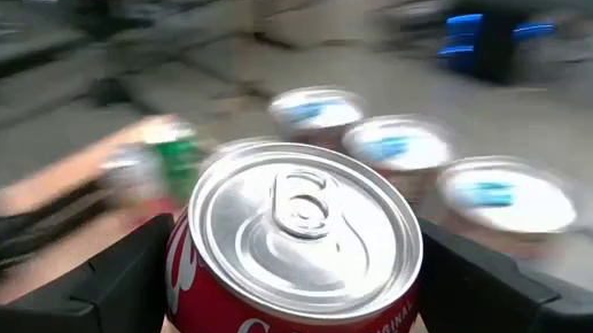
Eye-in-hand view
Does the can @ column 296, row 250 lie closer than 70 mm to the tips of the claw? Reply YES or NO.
YES
